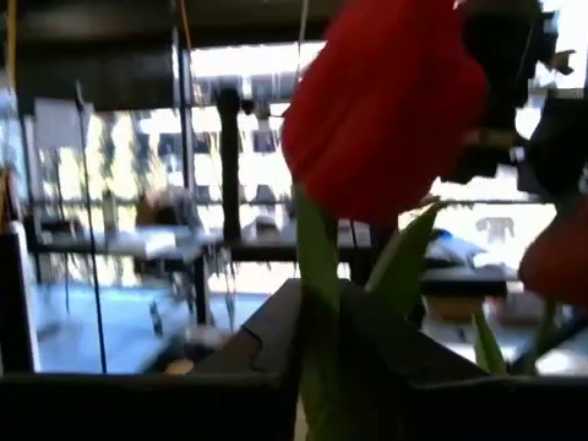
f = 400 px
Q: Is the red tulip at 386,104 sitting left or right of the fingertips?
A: right
